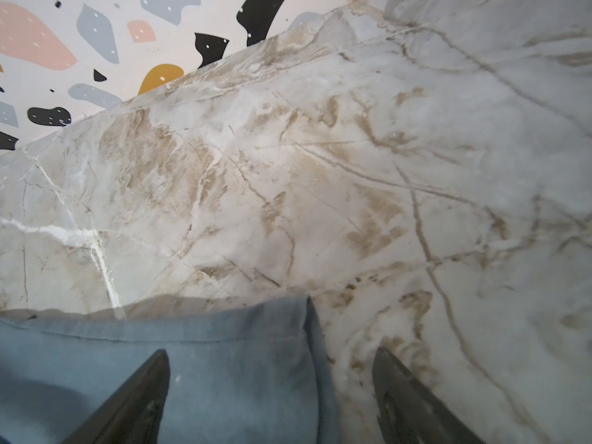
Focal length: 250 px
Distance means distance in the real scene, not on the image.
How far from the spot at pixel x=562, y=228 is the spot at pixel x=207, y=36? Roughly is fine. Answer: ~9 inches
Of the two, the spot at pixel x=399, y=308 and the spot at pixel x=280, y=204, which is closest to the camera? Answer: The spot at pixel x=399, y=308
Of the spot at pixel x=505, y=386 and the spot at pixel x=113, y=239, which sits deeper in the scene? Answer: The spot at pixel x=113, y=239
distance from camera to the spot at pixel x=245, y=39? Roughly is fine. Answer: ~7 inches
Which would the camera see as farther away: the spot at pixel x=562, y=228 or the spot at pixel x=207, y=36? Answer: The spot at pixel x=207, y=36
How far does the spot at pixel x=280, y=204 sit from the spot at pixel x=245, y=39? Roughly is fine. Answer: ~6 inches
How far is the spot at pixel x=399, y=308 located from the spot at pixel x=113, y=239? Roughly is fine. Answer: ~7 inches
